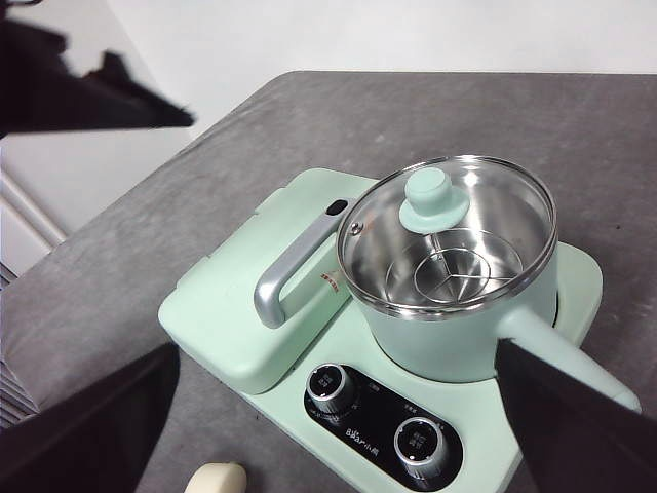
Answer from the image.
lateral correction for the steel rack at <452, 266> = right
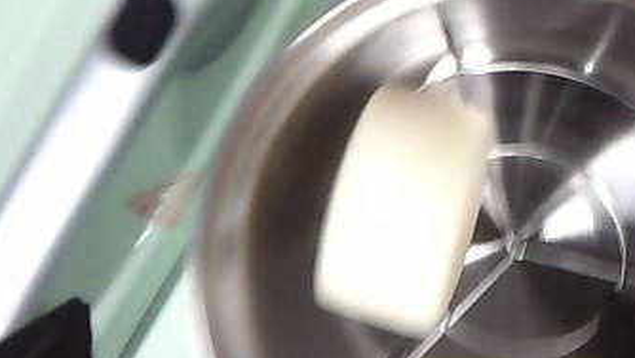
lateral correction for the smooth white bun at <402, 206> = right
